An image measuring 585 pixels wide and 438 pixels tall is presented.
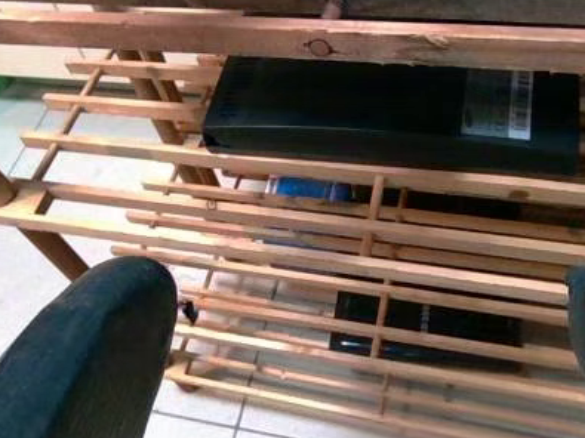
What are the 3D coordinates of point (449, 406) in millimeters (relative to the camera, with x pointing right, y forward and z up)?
(201, 756, -240)

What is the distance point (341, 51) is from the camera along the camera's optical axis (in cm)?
24.0

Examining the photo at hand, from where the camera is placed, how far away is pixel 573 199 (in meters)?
0.37

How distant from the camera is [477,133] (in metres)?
0.37

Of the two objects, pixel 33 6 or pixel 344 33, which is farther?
pixel 33 6

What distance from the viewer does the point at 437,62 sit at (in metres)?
0.23

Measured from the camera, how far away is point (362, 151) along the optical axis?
0.40 m

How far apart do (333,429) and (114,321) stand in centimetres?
77.0

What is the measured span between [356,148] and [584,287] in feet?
1.03

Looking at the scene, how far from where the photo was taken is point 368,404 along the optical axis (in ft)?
2.60

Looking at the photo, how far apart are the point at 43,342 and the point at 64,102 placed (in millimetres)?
542

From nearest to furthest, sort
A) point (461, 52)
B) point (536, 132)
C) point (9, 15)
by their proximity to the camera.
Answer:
point (461, 52) → point (9, 15) → point (536, 132)

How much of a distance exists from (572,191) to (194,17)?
0.834 feet

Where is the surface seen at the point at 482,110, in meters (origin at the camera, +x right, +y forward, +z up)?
(0.120, 0.376, 0.069)

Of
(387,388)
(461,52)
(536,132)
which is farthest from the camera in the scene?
(387,388)

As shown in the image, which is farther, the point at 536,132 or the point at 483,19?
the point at 536,132

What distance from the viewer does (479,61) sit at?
0.747 ft

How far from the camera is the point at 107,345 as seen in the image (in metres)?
0.07

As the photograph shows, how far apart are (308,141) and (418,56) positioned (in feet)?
0.60

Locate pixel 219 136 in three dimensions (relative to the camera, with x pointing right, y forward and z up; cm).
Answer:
(-5.4, 44.6, 6.1)

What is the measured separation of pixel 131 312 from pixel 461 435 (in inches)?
29.90

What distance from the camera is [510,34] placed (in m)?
0.22

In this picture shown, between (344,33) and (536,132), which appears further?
(536,132)
